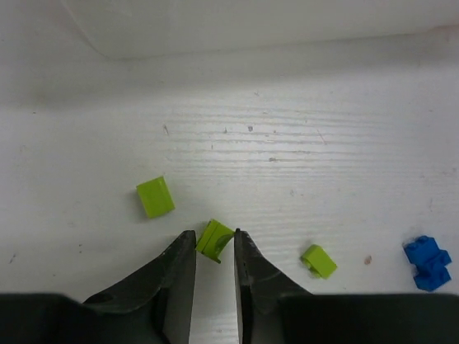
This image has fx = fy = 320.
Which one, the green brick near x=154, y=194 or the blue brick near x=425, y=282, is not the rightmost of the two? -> the green brick
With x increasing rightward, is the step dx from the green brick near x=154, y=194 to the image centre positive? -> yes
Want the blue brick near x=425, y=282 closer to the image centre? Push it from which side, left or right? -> right
